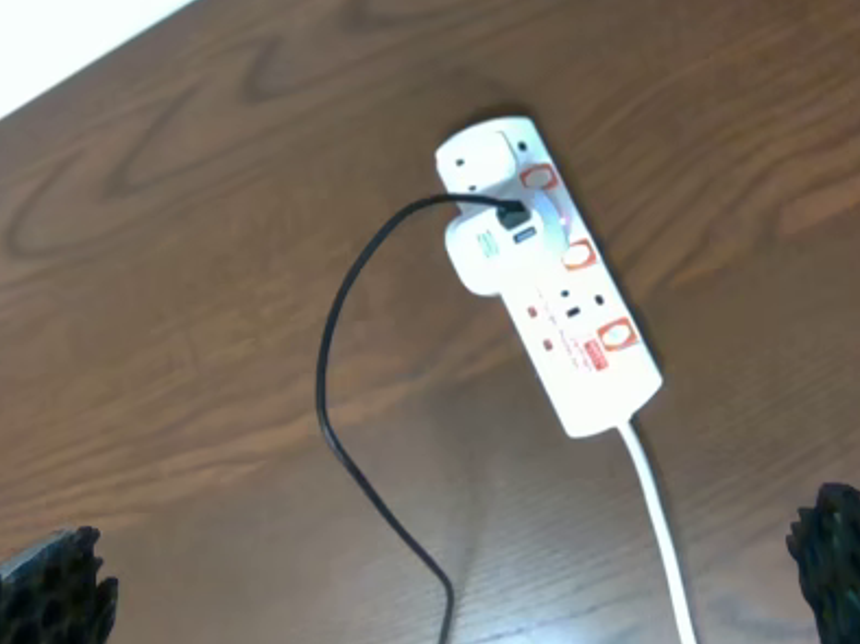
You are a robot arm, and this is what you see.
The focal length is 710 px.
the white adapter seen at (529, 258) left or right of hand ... right
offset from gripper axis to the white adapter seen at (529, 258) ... 5.9 centimetres to the right, then 7.3 centimetres down
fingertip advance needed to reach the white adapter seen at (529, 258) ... 31.5 centimetres
